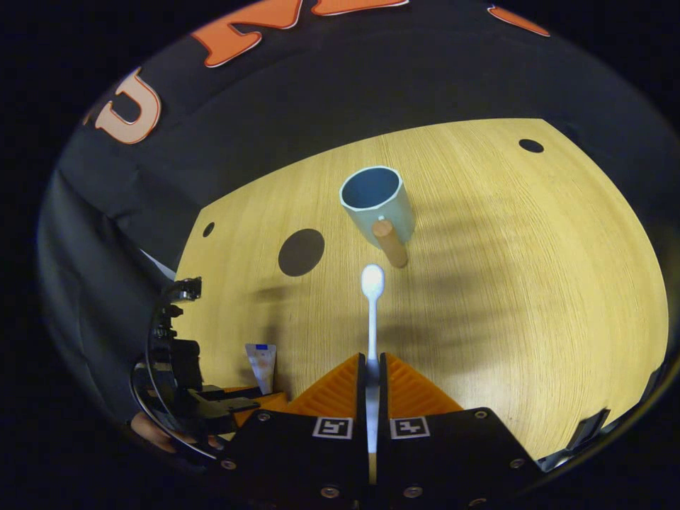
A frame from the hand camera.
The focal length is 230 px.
For the surface at [333, 199] and the surface at [451, 314], whose distance to the camera is larger?
the surface at [333, 199]

For the surface at [387, 163] and the surface at [491, 392], whose distance to the camera is larger?
the surface at [387, 163]

For the surface at [195, 222] and the surface at [236, 343], whose distance to the camera is larger?
the surface at [195, 222]

What depth does the camera see the surface at [488, 149] at?
342 mm

Taking depth into account, what's the distance between the surface at [451, 314] and the surface at [491, 392]?
137 mm

What is the Euclidean distance between the surface at [333, 199] and the surface at [387, 163]?
141 mm

